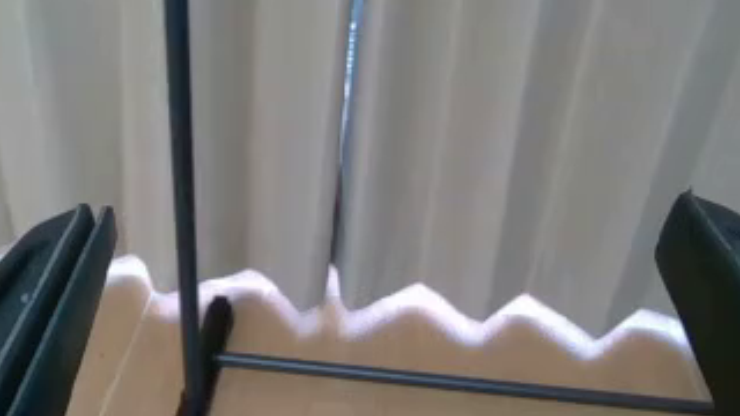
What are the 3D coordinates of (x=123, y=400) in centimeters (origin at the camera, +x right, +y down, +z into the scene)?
(-33.3, 26.1, 100.0)

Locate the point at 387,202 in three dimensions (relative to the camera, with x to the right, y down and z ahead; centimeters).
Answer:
(2.5, -0.8, 108.1)

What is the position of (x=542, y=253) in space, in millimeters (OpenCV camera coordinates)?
(255, 67, 1138)

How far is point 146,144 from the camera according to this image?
1.05m

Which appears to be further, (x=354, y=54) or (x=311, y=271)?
(x=311, y=271)

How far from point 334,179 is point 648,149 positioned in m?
0.41

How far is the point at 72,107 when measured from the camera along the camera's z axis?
1030mm

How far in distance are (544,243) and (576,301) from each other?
10.9 cm

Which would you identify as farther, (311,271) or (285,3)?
(311,271)

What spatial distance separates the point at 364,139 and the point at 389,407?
36.8cm

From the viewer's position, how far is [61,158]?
1.07m

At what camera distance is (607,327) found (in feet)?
3.78

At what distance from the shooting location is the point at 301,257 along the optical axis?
1124mm

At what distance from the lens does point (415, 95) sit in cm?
99.8

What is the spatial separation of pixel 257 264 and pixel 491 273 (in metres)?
0.36

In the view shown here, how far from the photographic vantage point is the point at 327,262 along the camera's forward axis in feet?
3.71

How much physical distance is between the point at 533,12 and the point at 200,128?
1.494ft

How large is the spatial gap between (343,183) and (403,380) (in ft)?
0.95

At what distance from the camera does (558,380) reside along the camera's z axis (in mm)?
1114

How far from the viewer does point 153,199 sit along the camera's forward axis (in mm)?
1098
